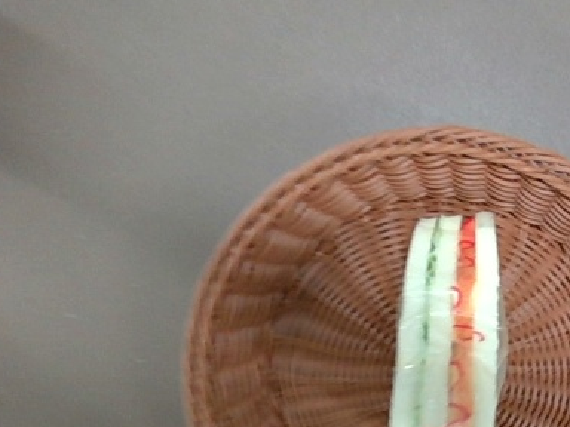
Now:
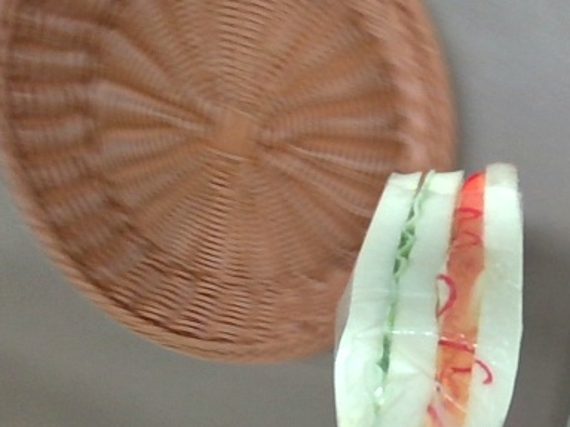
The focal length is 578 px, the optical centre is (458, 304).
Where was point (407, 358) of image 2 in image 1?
out of view
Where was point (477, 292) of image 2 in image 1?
out of view
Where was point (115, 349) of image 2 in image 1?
out of view
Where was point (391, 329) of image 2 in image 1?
out of view
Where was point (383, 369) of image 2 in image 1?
out of view
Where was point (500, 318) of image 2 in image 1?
out of view
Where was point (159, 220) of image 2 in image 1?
[313, 416]
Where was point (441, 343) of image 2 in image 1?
out of view
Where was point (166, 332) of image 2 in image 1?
out of view
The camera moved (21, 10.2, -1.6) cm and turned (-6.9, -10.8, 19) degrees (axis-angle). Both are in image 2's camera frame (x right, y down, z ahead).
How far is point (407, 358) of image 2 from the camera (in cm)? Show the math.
In image 1: out of view, so can't triangulate
Depth ~ 13.6 cm
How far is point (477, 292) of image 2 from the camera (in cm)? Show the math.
In image 1: out of view, so can't triangulate
Depth ~ 14.6 cm
